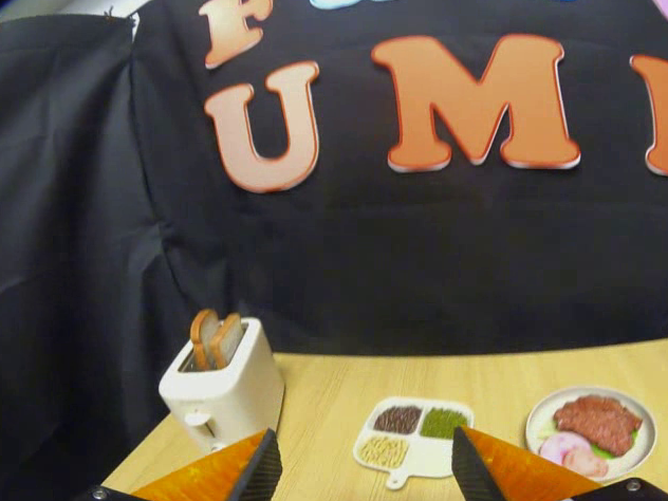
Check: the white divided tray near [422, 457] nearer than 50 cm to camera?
Yes.
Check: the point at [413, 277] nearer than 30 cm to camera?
No.
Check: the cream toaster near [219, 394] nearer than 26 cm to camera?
No.
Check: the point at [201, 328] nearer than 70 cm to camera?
Yes.
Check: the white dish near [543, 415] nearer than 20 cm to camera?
No.
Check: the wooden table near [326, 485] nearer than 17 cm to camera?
No.
